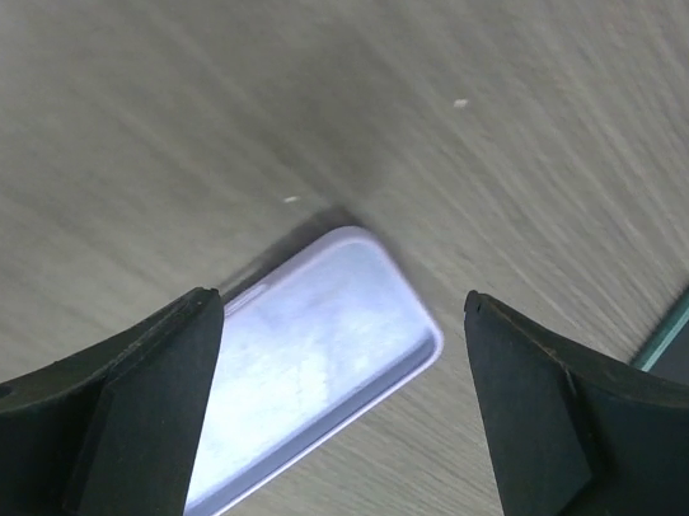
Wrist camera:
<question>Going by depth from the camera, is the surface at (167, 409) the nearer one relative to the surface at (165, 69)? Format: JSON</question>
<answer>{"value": true}</answer>
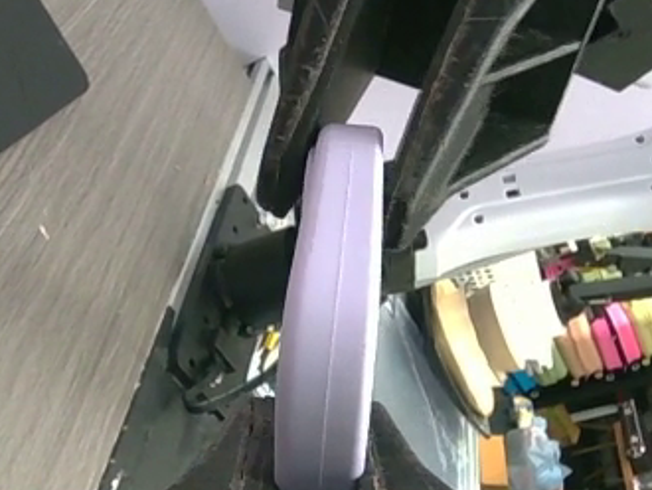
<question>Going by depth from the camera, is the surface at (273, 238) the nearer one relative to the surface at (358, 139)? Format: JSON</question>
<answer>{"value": false}</answer>
